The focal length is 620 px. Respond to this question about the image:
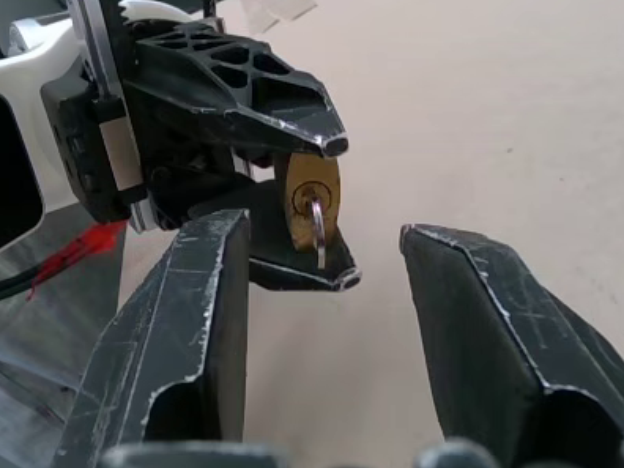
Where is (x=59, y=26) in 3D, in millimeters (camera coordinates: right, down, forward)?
(-73, -60, 174)

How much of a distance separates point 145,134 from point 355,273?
6.9 cm

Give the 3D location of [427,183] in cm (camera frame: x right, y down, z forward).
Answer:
(5.5, -2.4, 30.1)

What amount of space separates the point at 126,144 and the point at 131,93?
0.045 feet

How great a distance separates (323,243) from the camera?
0.123 m

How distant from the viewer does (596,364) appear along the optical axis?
6.6 centimetres

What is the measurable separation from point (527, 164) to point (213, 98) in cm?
19.4

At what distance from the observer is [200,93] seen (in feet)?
0.438

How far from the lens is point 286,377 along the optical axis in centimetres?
25.7

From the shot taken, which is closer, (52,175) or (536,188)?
(52,175)

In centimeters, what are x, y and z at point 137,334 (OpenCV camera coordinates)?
(-1.8, 1.1, 6.5)

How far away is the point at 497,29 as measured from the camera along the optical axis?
1.211 feet

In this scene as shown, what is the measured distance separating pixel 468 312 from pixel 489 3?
0.364 meters

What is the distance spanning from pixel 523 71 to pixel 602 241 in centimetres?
12.6

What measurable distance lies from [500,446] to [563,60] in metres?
0.302

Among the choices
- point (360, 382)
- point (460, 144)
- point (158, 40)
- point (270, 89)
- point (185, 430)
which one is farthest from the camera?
point (460, 144)

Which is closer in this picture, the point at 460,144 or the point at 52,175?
the point at 52,175

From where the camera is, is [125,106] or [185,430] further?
[125,106]

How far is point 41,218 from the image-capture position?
0.555 feet

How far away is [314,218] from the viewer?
0.401ft

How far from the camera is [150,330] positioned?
65 mm

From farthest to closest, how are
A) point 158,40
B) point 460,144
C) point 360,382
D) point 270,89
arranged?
point 460,144
point 360,382
point 158,40
point 270,89

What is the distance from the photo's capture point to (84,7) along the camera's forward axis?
0.139 metres
